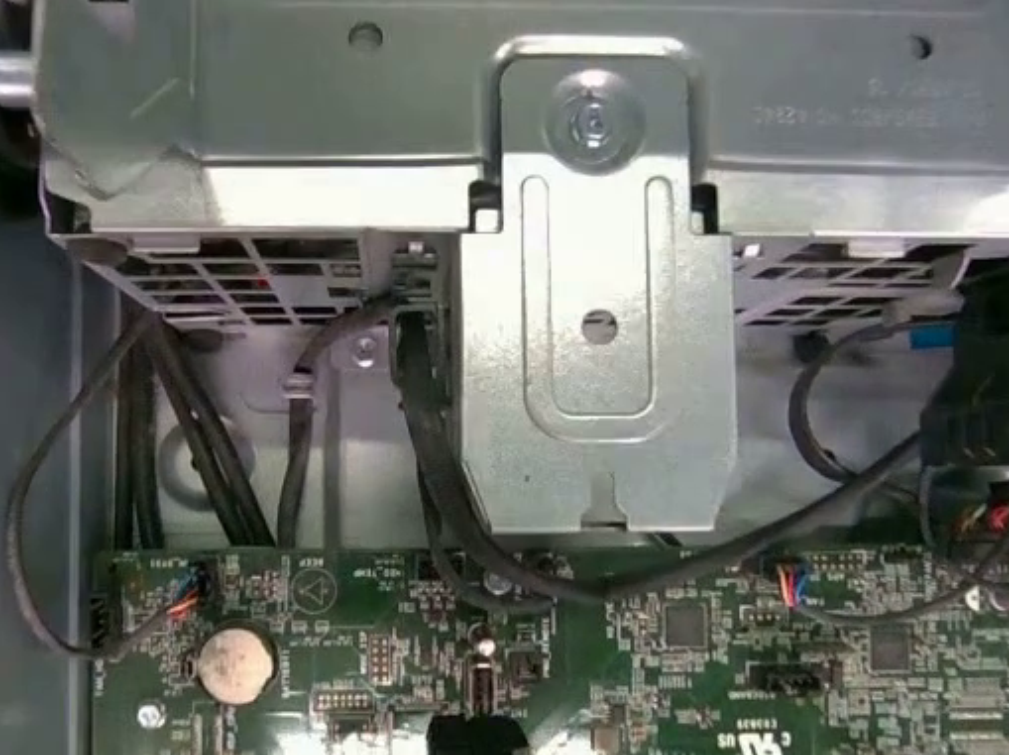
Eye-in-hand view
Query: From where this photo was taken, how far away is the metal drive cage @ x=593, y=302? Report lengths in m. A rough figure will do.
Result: 0.14
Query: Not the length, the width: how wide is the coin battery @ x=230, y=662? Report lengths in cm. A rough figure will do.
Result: 2
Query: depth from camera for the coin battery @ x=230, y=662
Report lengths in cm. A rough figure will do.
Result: 21
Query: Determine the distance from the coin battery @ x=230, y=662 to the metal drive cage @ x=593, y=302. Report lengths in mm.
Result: 134
